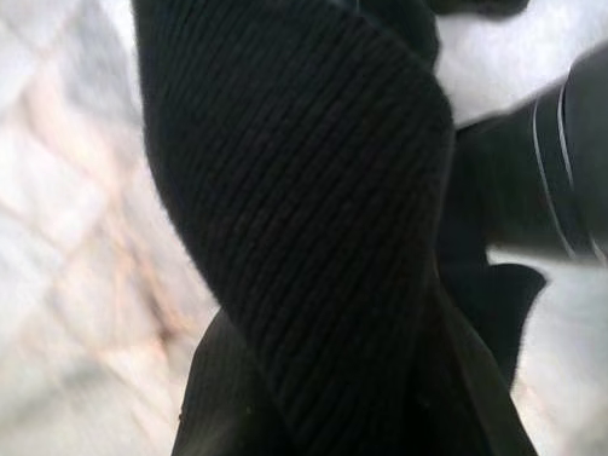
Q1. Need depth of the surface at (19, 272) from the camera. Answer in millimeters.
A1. 868 millimeters.

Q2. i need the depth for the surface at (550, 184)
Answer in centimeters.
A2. I'd estimate 19.9 centimeters.

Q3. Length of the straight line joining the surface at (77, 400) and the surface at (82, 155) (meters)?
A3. Estimated: 0.445 meters.

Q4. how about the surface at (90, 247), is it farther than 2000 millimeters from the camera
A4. No

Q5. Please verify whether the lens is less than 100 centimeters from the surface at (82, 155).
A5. Yes

